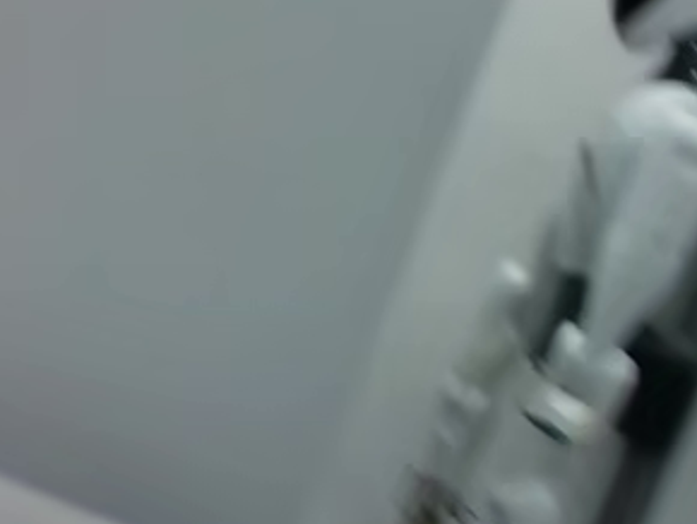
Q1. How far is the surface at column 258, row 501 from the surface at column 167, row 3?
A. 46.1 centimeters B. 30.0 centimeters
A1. B

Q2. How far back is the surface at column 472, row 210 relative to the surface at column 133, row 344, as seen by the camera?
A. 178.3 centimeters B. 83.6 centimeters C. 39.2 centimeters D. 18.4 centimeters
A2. A

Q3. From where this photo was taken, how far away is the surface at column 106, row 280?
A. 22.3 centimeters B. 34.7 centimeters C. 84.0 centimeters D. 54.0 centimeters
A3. C

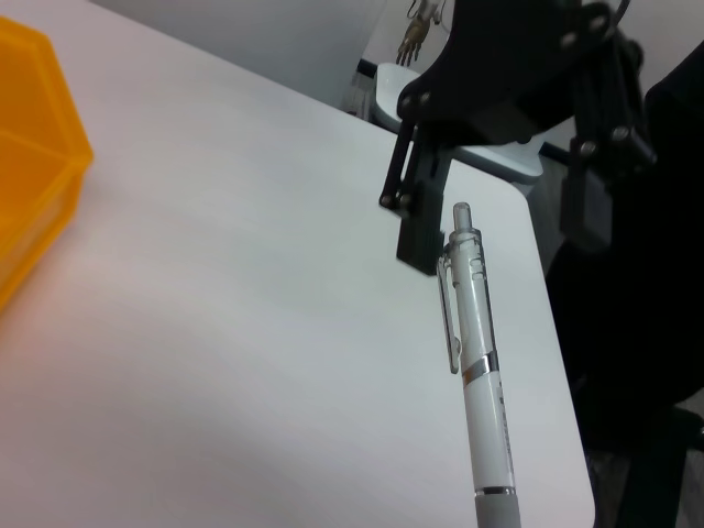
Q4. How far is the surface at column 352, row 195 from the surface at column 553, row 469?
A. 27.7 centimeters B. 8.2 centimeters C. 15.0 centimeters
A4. A

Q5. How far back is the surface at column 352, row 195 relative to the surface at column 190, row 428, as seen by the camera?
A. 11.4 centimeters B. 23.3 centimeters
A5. B

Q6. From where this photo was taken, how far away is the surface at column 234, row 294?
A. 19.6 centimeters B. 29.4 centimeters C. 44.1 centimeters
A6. C

